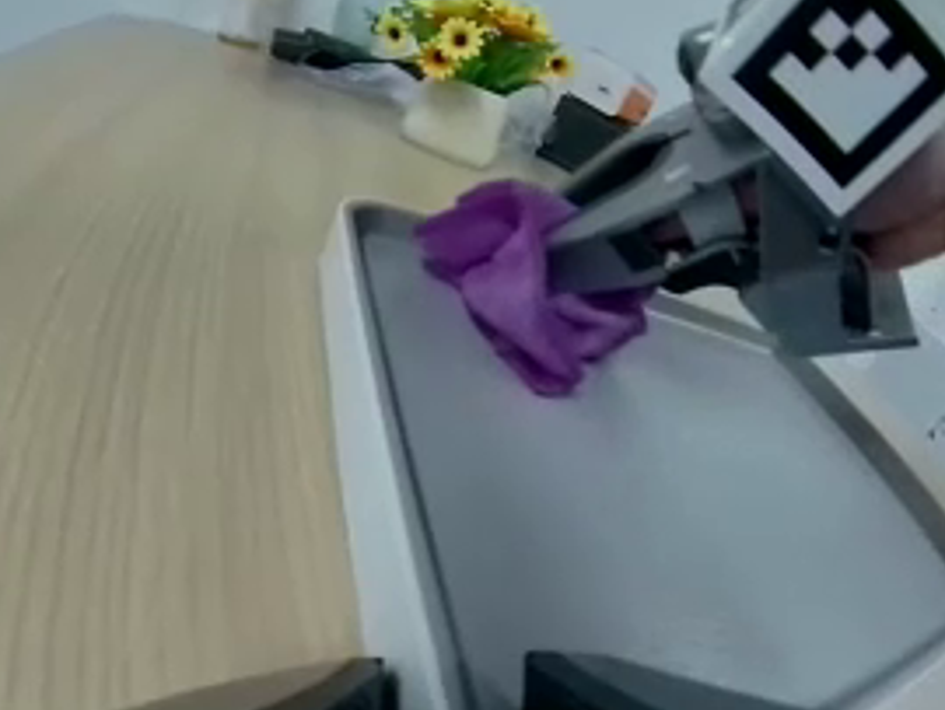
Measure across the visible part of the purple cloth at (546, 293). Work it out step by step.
Real span ≈ 9.4 cm
Opposite edges: (465, 197), (600, 357)
Span in pixels = √((600 − 465)² + (357 − 197)²) = 209 px
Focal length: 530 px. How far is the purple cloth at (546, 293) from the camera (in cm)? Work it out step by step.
Distance from the camera = focal length × real span / span in pixels = 530 × 9.4 / 209 = 23.8 cm
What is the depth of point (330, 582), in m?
0.13
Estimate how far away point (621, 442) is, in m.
0.21
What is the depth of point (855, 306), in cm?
18.5
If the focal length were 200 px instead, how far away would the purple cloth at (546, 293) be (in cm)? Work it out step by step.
Distance from the camera = focal length × real span / span in pixels = 200 × 9.4 / 209 = 9.0 cm
